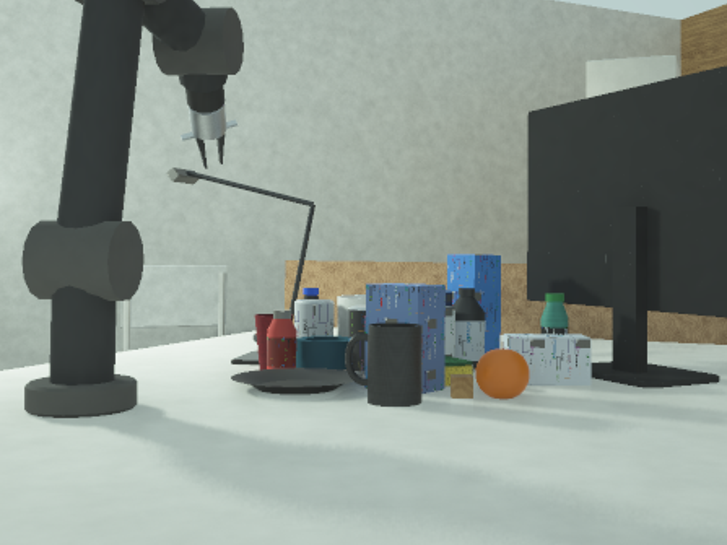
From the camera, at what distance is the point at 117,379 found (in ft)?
3.653

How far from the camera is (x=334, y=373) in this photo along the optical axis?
1.337 meters

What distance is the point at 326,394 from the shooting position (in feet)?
4.001

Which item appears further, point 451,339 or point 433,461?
point 451,339

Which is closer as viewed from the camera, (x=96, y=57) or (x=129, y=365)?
(x=96, y=57)

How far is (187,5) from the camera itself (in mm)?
1240

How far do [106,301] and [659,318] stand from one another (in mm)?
1346

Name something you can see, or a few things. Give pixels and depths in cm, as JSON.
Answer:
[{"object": "mug", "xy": [391, 363], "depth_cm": 112.1}, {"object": "bottle", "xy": [282, 342], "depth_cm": 138.9}, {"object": "box", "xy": [553, 357], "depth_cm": 130.6}]

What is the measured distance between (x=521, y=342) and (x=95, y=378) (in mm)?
615

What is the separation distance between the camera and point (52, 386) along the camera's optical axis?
1.059 meters

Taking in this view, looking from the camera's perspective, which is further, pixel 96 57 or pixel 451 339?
pixel 451 339

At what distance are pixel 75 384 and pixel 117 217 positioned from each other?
212 millimetres

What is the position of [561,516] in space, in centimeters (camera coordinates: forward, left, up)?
(65.7, -15.1, -18.6)

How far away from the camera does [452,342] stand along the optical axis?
1446mm

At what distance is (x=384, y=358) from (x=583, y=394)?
311 mm

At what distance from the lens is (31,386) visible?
3.490 ft

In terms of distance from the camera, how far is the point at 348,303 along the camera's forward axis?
63.00 inches

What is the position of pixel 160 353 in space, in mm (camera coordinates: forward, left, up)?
(1694, 393, -157)
